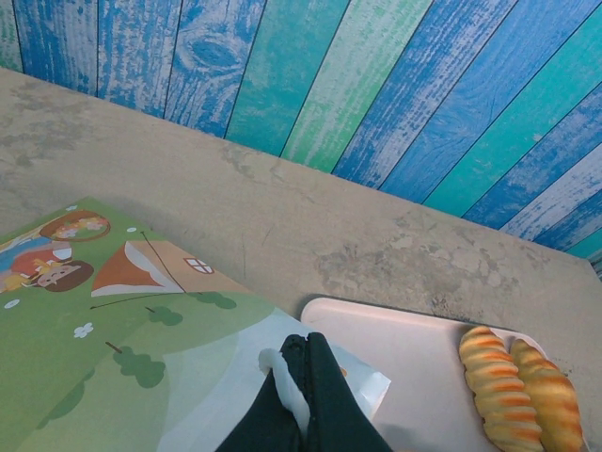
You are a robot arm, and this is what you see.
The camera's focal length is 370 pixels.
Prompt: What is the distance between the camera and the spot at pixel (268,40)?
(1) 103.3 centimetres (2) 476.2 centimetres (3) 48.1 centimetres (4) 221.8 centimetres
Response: 3

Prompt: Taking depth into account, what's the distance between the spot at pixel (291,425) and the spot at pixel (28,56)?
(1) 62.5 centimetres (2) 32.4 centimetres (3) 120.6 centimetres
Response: 1

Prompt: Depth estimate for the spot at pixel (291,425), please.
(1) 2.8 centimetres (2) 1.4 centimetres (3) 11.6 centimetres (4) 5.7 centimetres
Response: 4

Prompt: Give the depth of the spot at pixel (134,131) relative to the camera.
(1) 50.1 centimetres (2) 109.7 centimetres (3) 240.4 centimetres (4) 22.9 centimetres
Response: 1

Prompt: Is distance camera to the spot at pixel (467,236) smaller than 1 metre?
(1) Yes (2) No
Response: 1

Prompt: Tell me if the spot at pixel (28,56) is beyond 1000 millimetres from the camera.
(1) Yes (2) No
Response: 2

